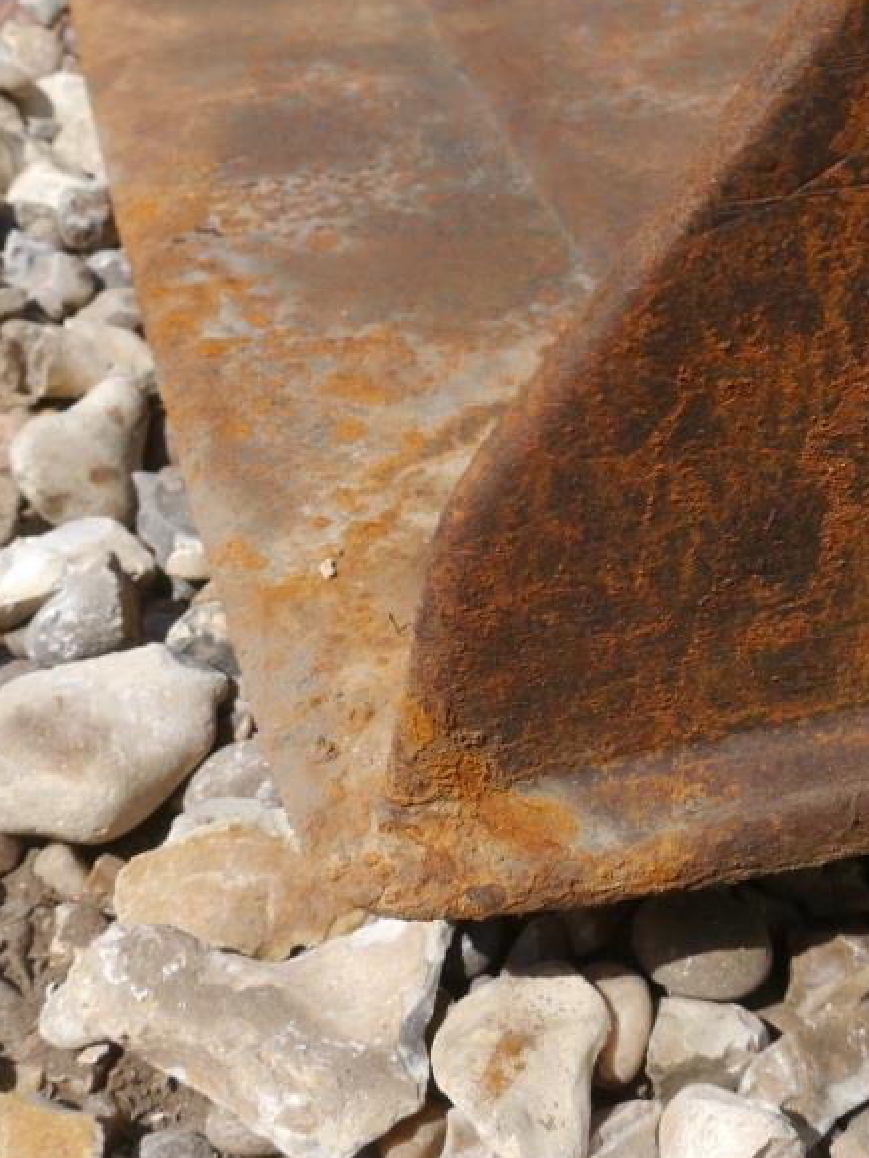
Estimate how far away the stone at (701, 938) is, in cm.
53.3
